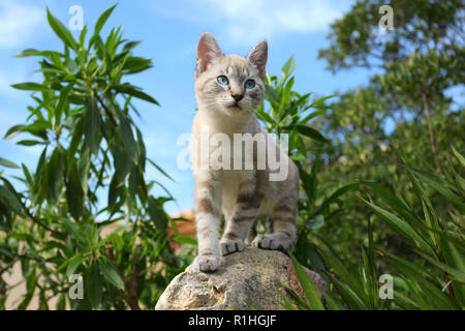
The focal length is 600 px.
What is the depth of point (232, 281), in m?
0.704
